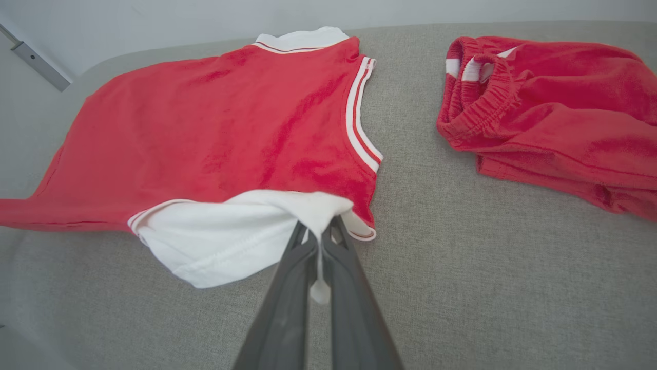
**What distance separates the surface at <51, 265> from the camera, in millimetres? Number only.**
248

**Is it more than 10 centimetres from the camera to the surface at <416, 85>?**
yes

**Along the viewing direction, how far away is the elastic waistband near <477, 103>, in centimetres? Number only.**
16.2

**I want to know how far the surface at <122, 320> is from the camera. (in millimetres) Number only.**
206

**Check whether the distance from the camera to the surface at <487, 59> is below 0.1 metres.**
no

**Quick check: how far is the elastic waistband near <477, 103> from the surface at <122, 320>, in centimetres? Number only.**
32.3

